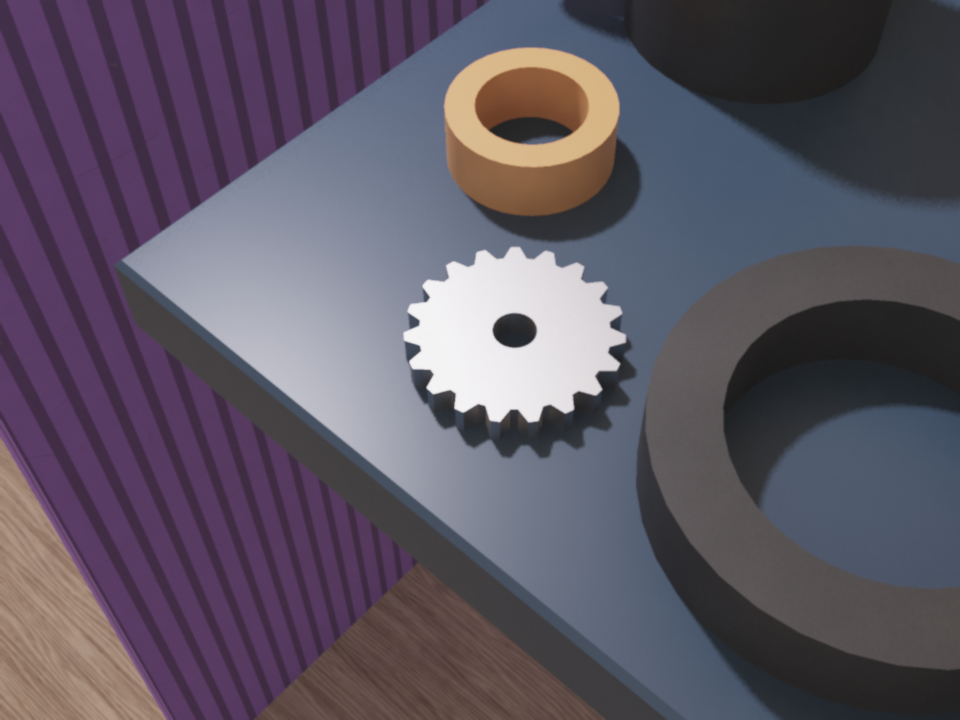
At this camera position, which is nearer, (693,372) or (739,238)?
(693,372)

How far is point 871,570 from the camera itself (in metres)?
0.283

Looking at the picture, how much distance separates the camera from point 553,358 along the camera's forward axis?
12.17 inches

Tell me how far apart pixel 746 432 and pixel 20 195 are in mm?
350

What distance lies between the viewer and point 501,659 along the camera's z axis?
1.043m

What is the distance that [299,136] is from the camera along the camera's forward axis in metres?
0.369

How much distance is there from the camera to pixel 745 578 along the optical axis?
25.6cm

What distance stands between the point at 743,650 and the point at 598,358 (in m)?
0.080

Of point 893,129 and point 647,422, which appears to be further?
point 893,129

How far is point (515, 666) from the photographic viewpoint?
1040 mm

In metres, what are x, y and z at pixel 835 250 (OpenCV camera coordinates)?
(0.088, -0.027, 0.308)

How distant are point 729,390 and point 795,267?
36 millimetres

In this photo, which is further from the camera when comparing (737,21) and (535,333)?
(737,21)

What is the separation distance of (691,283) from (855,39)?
9.6 cm

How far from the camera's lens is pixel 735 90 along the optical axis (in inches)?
14.68

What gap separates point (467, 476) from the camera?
11.77 inches

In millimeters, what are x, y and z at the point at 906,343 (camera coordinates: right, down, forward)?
(106, -4, 309)
